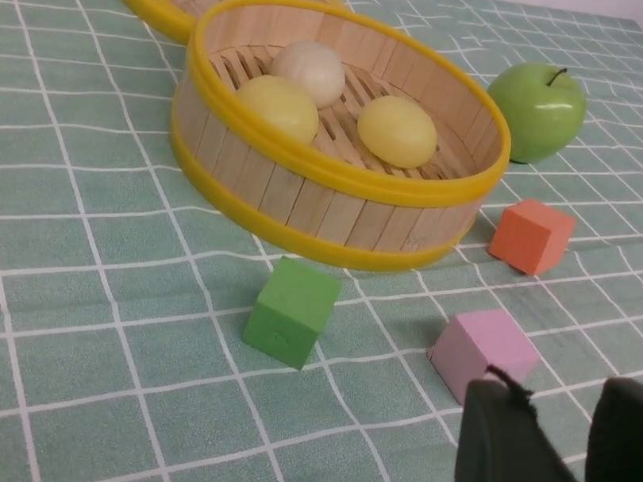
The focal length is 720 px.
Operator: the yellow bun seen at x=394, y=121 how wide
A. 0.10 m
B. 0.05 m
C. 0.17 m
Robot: B.
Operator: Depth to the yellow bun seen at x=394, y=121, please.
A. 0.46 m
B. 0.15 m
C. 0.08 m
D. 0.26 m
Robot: A.
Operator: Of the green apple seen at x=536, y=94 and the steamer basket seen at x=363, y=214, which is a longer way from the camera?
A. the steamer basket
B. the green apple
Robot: B.
